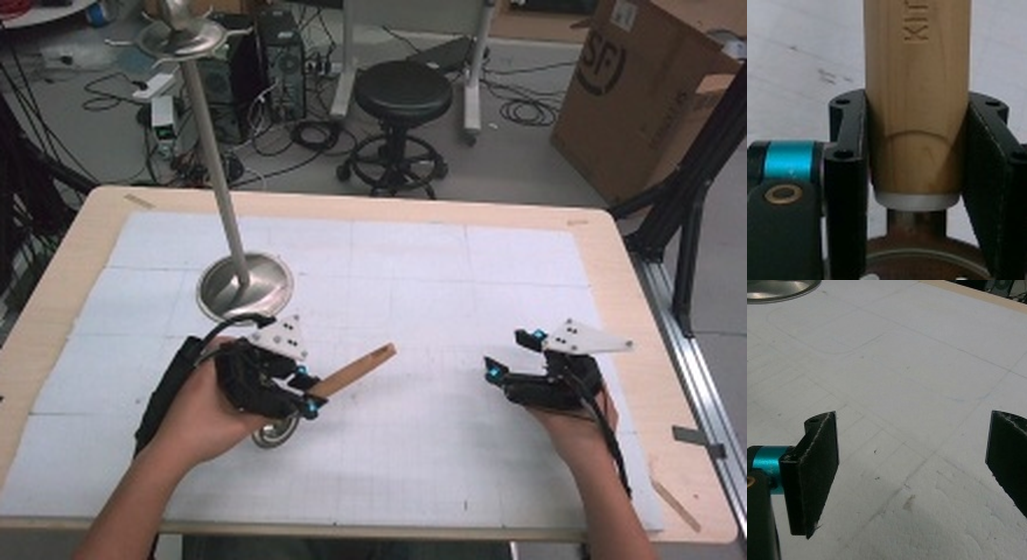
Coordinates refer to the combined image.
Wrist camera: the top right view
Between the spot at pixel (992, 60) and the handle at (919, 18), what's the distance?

12.3 cm

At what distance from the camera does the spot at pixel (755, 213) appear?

6.6 cm

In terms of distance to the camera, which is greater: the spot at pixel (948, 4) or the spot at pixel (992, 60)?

the spot at pixel (992, 60)

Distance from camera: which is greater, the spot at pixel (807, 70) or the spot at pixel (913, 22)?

the spot at pixel (807, 70)

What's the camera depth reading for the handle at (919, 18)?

8.7 cm

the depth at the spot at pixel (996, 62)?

20.1 cm

